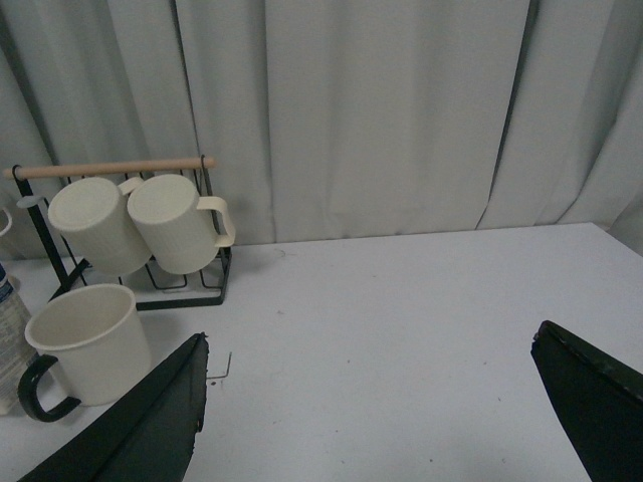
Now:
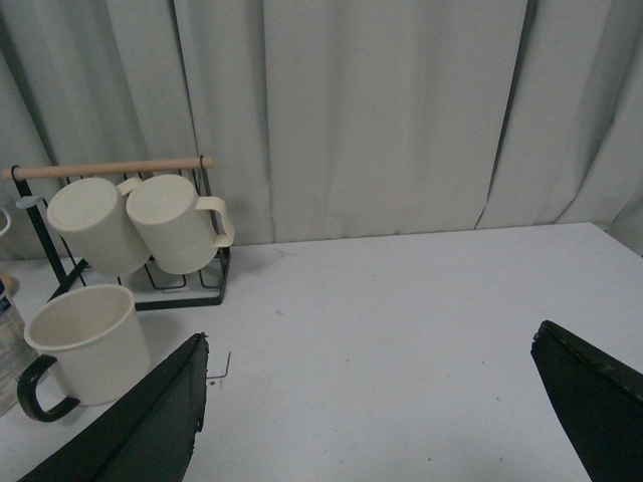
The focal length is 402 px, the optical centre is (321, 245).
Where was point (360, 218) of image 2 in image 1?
[361, 218]
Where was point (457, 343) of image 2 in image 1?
[459, 344]
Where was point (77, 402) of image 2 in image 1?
[78, 402]
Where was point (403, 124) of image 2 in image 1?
[404, 123]
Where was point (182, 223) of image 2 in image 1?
[183, 223]
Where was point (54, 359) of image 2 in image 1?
[55, 359]
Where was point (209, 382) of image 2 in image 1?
[210, 382]
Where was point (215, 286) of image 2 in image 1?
[216, 286]
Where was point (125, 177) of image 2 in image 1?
[126, 176]
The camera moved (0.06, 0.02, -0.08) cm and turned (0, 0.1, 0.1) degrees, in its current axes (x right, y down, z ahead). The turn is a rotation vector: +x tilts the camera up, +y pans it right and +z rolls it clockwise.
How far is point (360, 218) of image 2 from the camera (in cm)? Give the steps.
In image 1: (361, 218)
Lens distortion: small
With the camera's turn undone = (361, 218) rotated by (0, -0.1, -0.1) degrees = (360, 218)
Disparity in x = 360 - 360 = 0 px, too small to triangulate
Depth ≈ 64.4 cm
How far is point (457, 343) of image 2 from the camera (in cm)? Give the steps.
In image 1: (459, 344)
Lens distortion: small
With the camera's turn undone = (459, 344) rotated by (0, -0.1, -0.1) degrees = (458, 344)
Disparity in x = 458 - 457 = 1 px, too small to triangulate
Depth ≈ 46.4 cm
